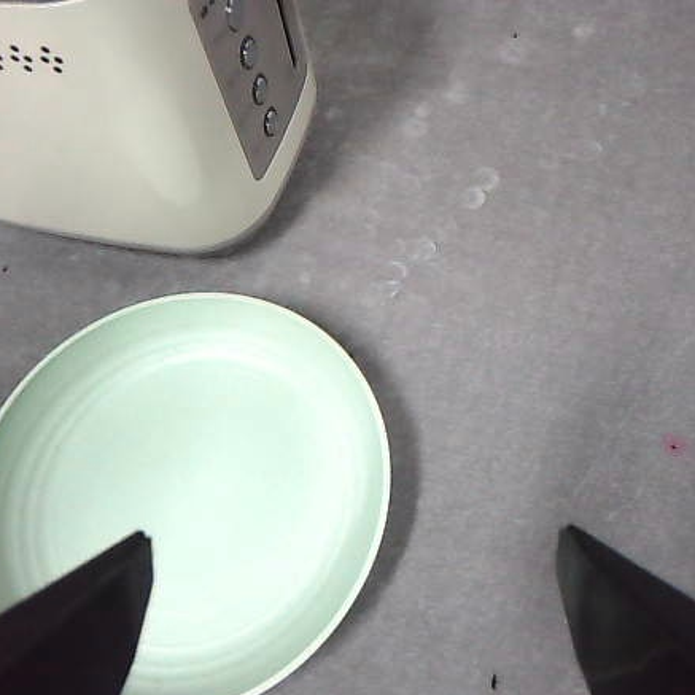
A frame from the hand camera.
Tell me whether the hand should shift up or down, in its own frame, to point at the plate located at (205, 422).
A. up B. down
B
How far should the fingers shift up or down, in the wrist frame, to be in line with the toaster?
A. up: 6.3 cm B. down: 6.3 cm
A
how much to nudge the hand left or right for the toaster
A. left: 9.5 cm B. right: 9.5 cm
A
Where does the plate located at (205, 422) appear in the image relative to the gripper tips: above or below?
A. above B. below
A
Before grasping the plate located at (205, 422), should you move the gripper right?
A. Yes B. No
B
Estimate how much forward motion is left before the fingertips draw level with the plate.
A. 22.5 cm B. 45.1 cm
A
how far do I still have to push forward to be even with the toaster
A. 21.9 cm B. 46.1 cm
A
